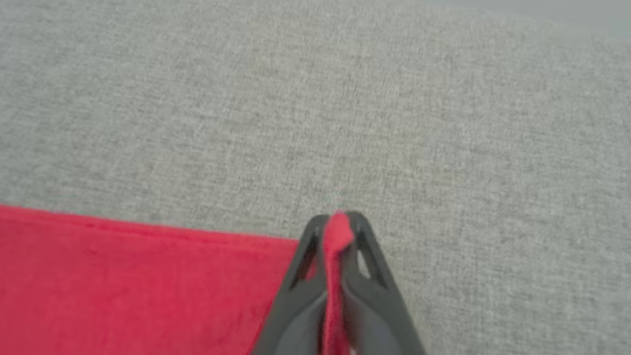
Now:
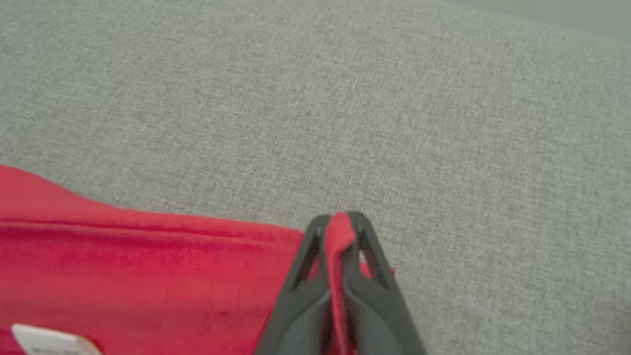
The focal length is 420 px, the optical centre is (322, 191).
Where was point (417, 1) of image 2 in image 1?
[322, 1]
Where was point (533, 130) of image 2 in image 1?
[493, 200]
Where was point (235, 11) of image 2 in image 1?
[55, 44]
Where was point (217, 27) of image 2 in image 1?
[25, 75]
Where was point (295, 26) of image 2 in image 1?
[143, 61]
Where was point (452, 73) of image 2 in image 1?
[373, 116]
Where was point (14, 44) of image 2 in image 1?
out of view
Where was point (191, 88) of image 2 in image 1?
out of view
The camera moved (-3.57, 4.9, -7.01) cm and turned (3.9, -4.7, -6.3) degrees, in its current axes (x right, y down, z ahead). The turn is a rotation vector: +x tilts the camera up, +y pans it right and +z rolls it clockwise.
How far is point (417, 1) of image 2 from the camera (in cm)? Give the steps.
Match in image 1: (322, 1)
Lens distortion: small
Without the rotation = (322, 1) rotated by (-3.9, 4.7, 6.3) degrees = (375, 37)
Disparity in x = 375 − 417 = -42 px
Pixels from centre = 375 − 322 = 53 px
Depth = (focal length × move right − pixels from centre × move ahead) / disparity = (420 × (-3.57) − 53 × (-7.01)) / (-42) = (-1499.4 − (-371.53)) / (-42) = -1127.87 / (-42) = 26.9 cm
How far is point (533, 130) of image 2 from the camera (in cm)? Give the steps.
Match in image 1: (493, 200)
Lens distortion: small
Without the rotation = (493, 200) rotated by (-3.9, 4.7, 6.3) degrees = (532, 251)
Disparity in y = 251 − 130 = 121 px
Pixels from centre = 251 − 191 = 60 px
Depth = (focal length × move down − pixels from centre × move ahead) / disparity = (420 × 4.9 − 60 × (-7.01)) / 121 = (2058 − (-420.6)) / 121 = 2478.6 / 121 = 20.5 cm
